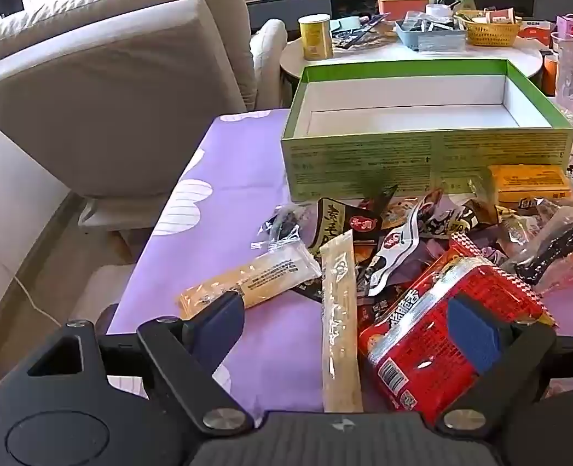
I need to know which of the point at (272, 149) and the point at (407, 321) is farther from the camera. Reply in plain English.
As for the point at (272, 149) and the point at (407, 321), the farther away is the point at (272, 149).
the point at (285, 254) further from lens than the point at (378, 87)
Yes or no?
no
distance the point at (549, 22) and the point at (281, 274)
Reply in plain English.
As the crow flies, the point at (549, 22) to the point at (281, 274) is 2.724 meters.
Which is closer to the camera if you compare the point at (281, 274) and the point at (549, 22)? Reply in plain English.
In this photo, of the point at (281, 274) and the point at (549, 22), the one closer to the camera is the point at (281, 274).
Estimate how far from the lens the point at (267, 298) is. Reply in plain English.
The point at (267, 298) sits 0.299 meters from the camera.
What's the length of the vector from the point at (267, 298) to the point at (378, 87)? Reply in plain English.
In the real scene, the point at (267, 298) and the point at (378, 87) are separated by 0.325 meters, point to point.
